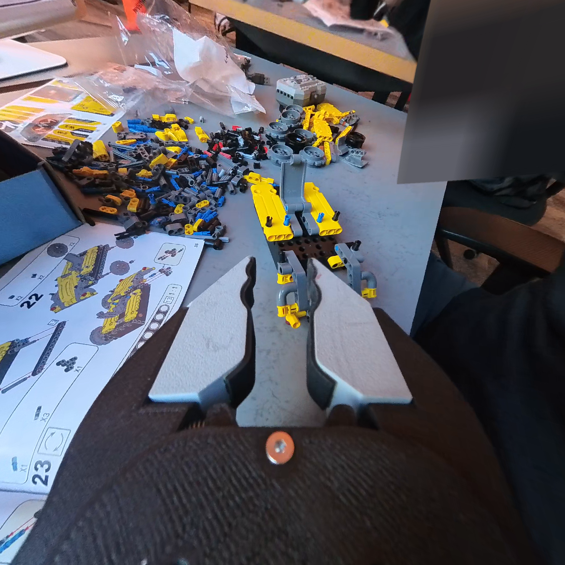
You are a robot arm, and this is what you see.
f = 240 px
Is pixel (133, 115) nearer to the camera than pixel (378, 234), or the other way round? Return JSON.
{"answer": "pixel (378, 234)"}

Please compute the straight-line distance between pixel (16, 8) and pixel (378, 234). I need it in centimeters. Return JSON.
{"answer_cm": 51.9}

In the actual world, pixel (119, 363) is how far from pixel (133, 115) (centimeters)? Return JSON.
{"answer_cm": 36.3}

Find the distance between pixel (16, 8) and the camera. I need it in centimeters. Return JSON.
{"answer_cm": 29.0}

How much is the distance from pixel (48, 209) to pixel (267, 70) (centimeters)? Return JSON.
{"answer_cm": 60.1}

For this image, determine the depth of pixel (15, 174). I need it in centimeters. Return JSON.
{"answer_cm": 21.2}

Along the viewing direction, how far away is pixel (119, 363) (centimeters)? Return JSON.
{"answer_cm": 14.4}

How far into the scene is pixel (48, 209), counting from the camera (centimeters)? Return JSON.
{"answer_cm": 18.3}

